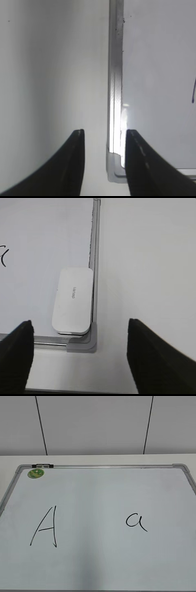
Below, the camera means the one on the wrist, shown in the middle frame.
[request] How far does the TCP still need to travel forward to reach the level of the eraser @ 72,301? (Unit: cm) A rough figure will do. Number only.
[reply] 21
